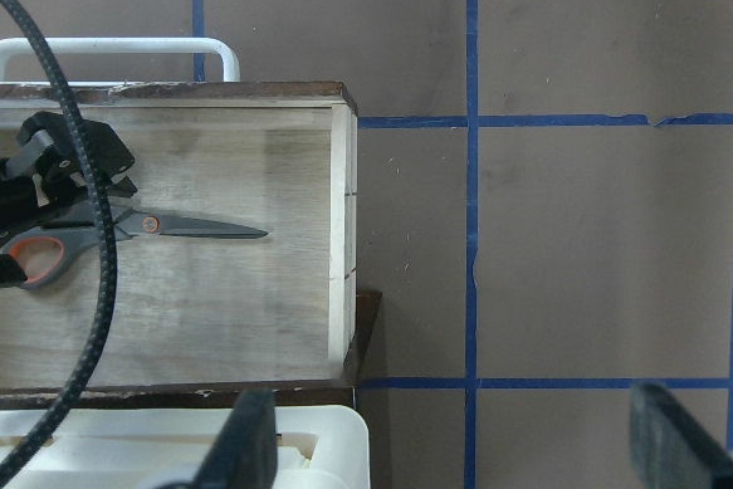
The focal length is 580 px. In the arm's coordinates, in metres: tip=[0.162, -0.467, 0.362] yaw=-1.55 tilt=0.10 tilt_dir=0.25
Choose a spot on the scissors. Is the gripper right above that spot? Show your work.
Scissors: at (45, 250)
Going straight down, the gripper lands at: (431, 248)
Gap right in the picture ≈ -0.275 m
Gap up in the picture ≈ 0.017 m
Picture right, in the arm's axes = (cos(yaw), sin(yaw)) = (cos(-1.55), sin(-1.55)) = (0.021, -1.000)
Picture up, in the arm's axes = (-sin(yaw), cos(yaw)) = (1.000, 0.021)
Move = gap right × picture right + gap up × picture up = -0.275 × (0.021, -1.000) + 0.017 × (1.000, 0.021) = (0.011, 0.275) m
New position = tip + move = (0.162, -0.467) + (0.011, 0.275) = (0.173, -0.192) m
Length of the move = √(0.011² + 0.275²) = 0.275 m
Lined up (within 0.02 m)? 0.275 ≥ 0.02, so no
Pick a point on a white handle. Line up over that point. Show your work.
White handle: at (13, 48)
Going straight down, the gripper lands at: (431, 248)
Gap right in the picture ≈ -0.272 m
Gap up in the picture ≈ 0.154 m
Picture right, in the arm's axes = (cos(yaw), sin(yaw)) = (cos(-1.55), sin(-1.55)) = (0.021, -1.000)
Picture up, in the arm's axes = (-sin(yaw), cos(yaw)) = (1.000, 0.021)
Move = gap right × picture right + gap up × picture up = -0.272 × (0.021, -1.000) + 0.154 × (1.000, 0.021) = (0.148, 0.275) m
New position = tip + move = (0.162, -0.467) + (0.148, 0.275) = (0.310, -0.192) m
Length of the move = √(0.148² + 0.275²) = 0.312 m
Lined up already (within 0.02 m)? 0.312 ≥ 0.02, so no
